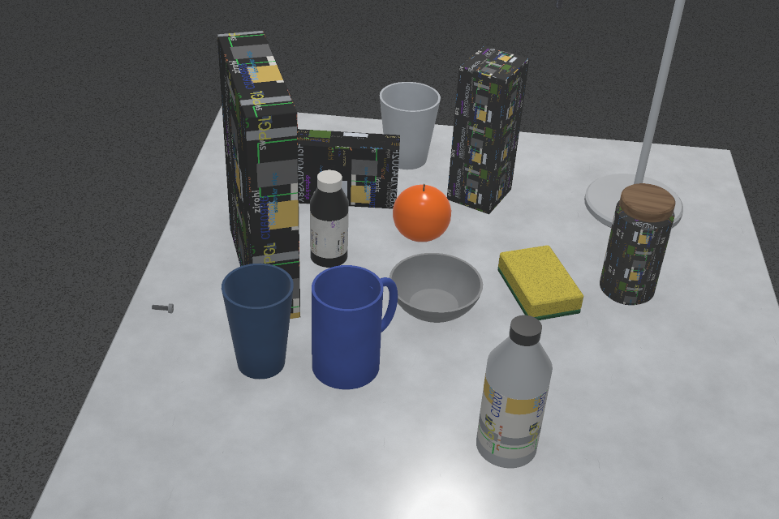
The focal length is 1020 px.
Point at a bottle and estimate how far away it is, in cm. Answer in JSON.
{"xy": [329, 221], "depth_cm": 125.3}
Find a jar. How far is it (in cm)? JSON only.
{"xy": [637, 243], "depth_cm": 120.0}
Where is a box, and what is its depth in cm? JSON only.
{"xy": [355, 164], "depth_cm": 136.3}
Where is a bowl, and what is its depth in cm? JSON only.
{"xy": [436, 286], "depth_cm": 126.7}
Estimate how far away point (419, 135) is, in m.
1.45
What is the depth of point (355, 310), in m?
1.06
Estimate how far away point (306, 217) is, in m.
1.38
